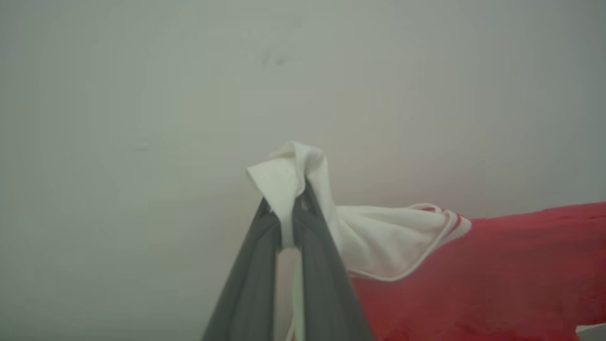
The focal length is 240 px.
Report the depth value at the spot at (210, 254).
It's about 28.3 centimetres away.
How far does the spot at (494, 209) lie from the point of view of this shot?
About 31.6 centimetres from the camera.
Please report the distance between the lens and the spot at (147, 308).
The depth is 31.4 centimetres.
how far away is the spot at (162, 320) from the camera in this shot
About 32.6 centimetres from the camera.
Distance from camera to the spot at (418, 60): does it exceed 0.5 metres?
No
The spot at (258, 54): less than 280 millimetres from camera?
Yes
